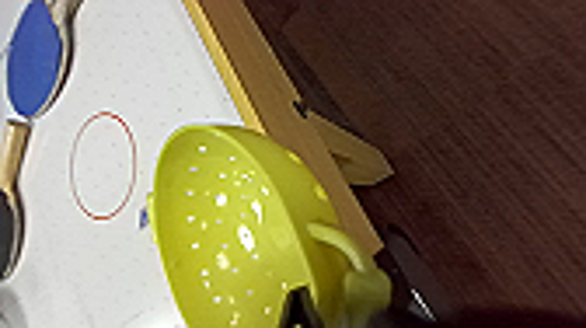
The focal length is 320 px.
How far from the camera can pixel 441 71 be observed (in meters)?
0.886

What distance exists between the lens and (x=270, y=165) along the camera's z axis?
0.138 meters

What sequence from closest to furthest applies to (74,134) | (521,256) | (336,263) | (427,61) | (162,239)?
(336,263)
(162,239)
(74,134)
(521,256)
(427,61)

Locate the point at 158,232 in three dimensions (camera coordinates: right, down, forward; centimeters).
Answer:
(-8.1, 4.2, 19.2)

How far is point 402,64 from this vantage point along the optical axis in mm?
935

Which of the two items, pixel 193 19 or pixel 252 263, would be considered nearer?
pixel 252 263

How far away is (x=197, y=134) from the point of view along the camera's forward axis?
16.9 cm

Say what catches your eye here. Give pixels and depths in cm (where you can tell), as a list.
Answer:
- blue paddle (36, 57): 42.4 cm
- red ring (102, 165)

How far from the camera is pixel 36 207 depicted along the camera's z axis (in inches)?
17.02

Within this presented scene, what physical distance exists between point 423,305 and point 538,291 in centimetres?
35.7

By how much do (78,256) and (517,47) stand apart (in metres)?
1.029

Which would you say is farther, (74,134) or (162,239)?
(74,134)

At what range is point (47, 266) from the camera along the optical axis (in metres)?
0.412

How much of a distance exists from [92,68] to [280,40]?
0.848 m

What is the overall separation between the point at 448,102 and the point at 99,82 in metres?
0.832

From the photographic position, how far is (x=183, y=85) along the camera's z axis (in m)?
0.307

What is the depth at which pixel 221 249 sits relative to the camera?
199mm

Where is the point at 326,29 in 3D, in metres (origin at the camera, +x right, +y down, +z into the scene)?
(0.113, -0.450, 1.057)
